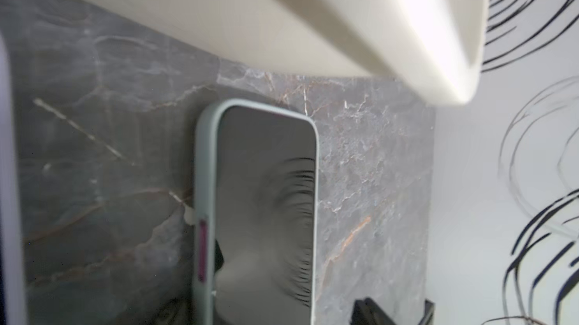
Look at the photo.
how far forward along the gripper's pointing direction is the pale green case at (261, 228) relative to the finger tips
2.8 cm

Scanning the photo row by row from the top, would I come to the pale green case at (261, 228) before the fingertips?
yes

